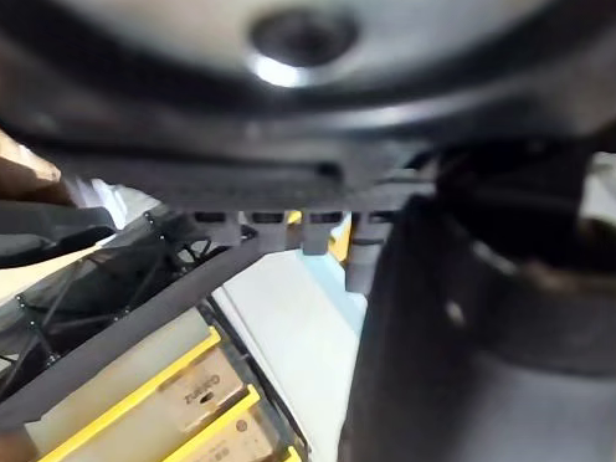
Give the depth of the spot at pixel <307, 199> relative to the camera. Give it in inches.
~2.8 in

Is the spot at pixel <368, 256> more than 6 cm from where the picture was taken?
yes

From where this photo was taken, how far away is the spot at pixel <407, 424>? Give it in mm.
~51 mm

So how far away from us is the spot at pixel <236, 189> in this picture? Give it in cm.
~6.6 cm

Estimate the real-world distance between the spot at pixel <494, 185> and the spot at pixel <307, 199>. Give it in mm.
~32 mm

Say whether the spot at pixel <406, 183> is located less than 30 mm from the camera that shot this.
no

